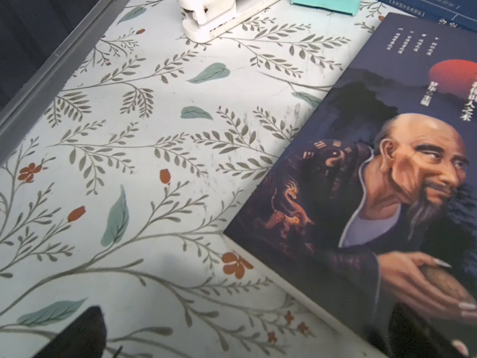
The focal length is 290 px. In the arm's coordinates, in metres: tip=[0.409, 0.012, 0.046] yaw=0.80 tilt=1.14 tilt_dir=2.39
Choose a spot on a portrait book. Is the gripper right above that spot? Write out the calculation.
Portrait book: at (456, 166)
Where the gripper would land: (249, 336)
Offset right in the image ~ 0.105 m
Offset up in the image ~ 0.064 m
Image right, in the arm's axes = (cos(yaw), sin(yaw)) = (cos(0.80), sin(0.80)) = (0.697, 0.717)
Image up, in the arm's axes = (-sin(yaw), cos(yaw)) = (-0.717, 0.697)
Move = offset right * image right + offset up * image up = 0.105 * (0.697, 0.717) + 0.064 * (-0.717, 0.697) = (0.027, 0.120) m
Goal = tip + move = (0.409, 0.012) + (0.027, 0.120) = (0.436, 0.132) m
Length of the move = sqrt(0.027**2 + 0.120**2) = 0.123 m
Lined up (within 0.02 m)? 0.123 >= 0.02, so no
